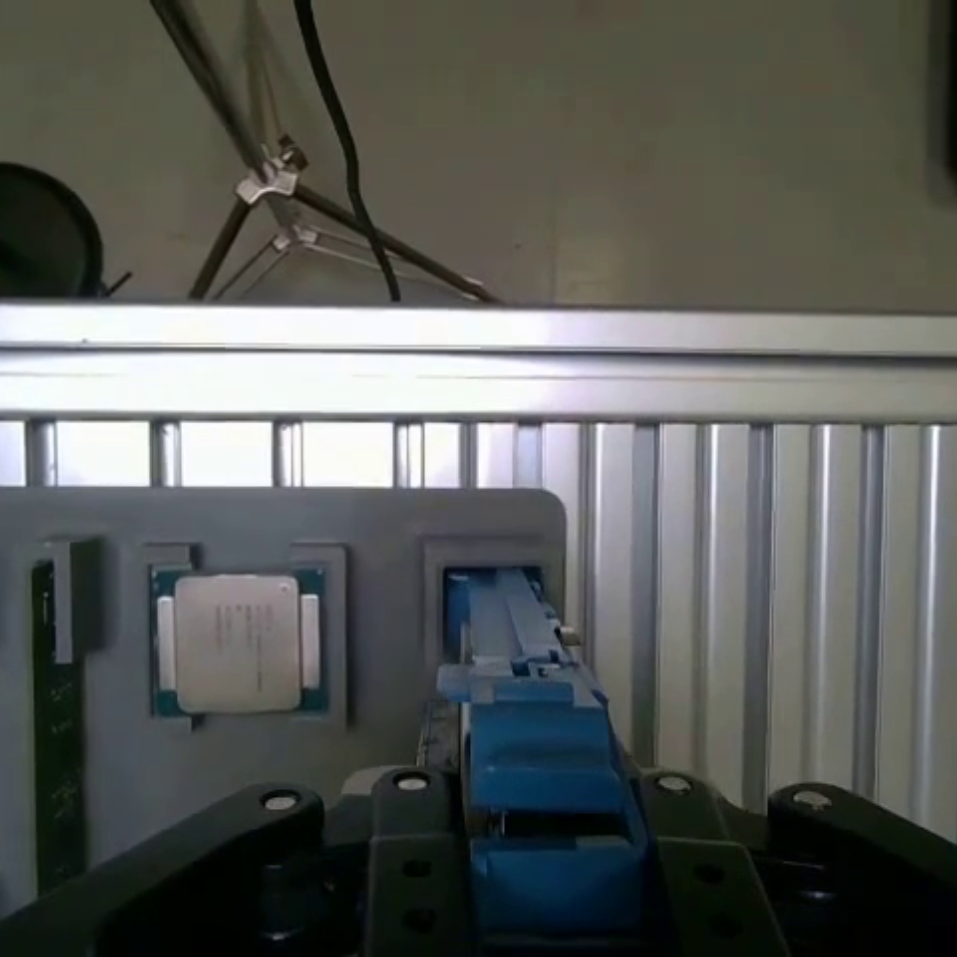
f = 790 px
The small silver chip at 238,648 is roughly 3.8 cm across.
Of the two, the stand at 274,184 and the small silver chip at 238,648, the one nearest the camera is the small silver chip.
